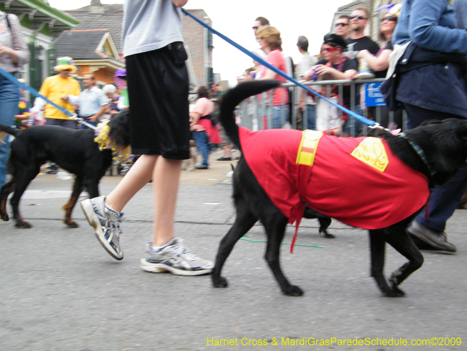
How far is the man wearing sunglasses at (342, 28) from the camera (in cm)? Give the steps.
Edge pixels: (343, 15), (343, 39)
Actual span ≈ 33.5 cm
Apparent span = 39 − 15 = 24 px
Focal length ≈ 460 px
Depth = focal length × actual span / apparent span = 460 × 33.5 / 24 = 642.1 cm
